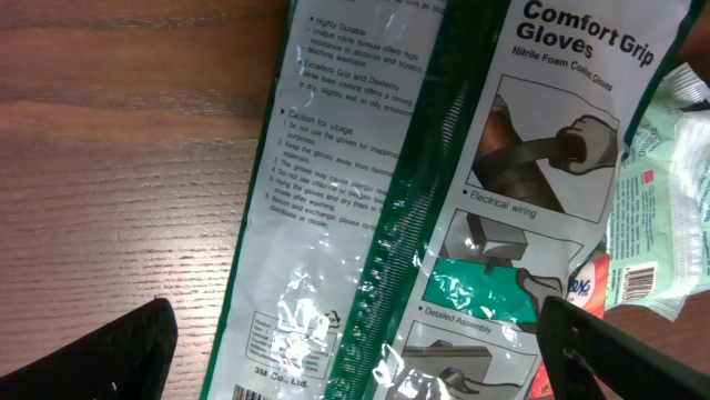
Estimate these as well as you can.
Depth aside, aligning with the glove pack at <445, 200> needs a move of 3 centimeters right and 2 centimeters up.
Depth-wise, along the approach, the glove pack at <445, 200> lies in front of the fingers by 4 centimeters.
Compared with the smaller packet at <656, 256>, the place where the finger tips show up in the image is lower.
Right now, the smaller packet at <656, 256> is 17 centimeters from the gripper tips.
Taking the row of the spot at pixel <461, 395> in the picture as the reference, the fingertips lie above it.
